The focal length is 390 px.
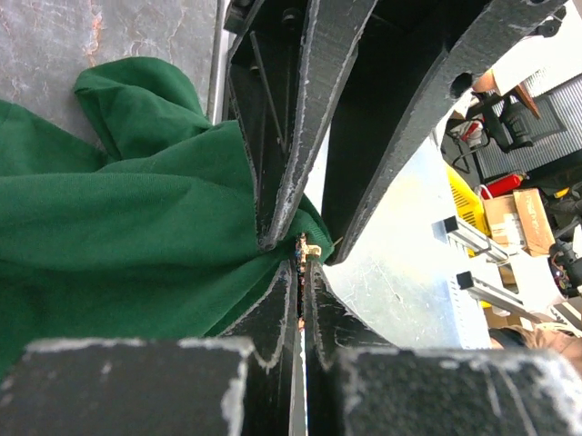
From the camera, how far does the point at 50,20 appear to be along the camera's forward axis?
1.072ft

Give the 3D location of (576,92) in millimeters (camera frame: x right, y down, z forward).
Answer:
(2657, -1174, 3524)

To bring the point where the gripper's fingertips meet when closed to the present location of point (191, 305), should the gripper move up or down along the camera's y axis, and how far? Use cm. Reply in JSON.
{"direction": "down", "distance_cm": 2.3}

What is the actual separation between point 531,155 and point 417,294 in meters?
3.900

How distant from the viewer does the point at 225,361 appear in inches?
1.29

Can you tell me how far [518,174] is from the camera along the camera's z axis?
11.957 feet

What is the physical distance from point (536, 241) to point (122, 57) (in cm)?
122.9

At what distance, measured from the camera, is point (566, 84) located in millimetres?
3586

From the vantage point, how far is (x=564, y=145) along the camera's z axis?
3.555 meters

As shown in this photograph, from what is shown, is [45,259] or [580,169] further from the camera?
[580,169]

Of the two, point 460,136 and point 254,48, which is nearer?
point 254,48

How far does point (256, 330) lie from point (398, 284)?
1.595ft

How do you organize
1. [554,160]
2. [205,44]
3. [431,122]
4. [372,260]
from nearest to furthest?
1. [431,122]
2. [205,44]
3. [372,260]
4. [554,160]

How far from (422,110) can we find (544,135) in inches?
161.65

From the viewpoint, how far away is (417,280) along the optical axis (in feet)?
1.910

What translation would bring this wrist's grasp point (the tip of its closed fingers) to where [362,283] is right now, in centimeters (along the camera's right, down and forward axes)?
(8.4, 6.2, 33.1)

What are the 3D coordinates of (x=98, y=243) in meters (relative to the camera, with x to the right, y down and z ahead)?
(-0.091, 0.012, 0.189)

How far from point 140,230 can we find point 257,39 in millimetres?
102

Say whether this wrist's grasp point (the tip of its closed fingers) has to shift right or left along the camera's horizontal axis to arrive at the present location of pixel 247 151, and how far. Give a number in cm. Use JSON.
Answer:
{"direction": "left", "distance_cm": 2.1}

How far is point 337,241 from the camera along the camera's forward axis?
0.479 feet

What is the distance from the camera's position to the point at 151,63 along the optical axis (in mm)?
326

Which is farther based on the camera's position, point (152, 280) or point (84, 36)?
point (84, 36)

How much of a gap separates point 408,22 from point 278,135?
0.060 metres

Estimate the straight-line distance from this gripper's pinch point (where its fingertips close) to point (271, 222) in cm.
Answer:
2.3

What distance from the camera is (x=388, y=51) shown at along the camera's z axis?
140mm

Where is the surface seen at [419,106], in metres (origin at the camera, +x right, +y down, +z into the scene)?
(0.043, -0.037, 0.128)

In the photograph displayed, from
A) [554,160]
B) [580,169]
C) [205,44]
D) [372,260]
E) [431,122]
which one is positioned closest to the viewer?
[431,122]
